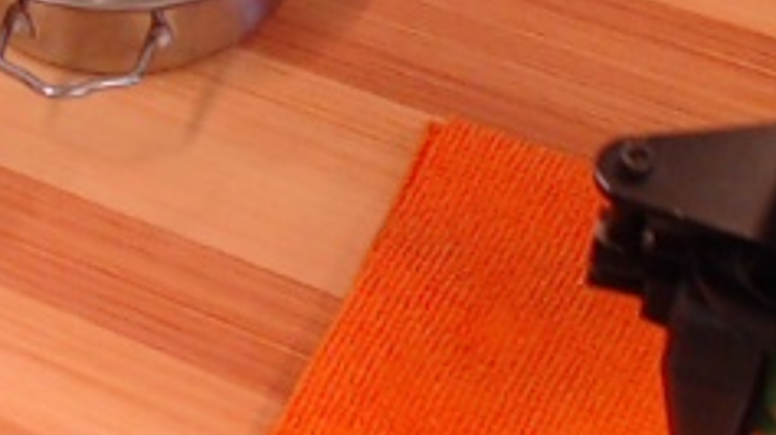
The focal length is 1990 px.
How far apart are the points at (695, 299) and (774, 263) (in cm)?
1.7
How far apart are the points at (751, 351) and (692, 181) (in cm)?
2.9
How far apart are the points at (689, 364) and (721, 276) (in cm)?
1.7
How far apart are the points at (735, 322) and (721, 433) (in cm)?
3.2
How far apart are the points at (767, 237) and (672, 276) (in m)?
0.023
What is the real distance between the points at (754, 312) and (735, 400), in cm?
1.9
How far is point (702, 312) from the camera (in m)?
0.312
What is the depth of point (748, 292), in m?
0.313
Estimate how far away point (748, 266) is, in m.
0.313
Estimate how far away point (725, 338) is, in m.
0.314
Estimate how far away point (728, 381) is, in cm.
32.2
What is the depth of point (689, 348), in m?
0.319
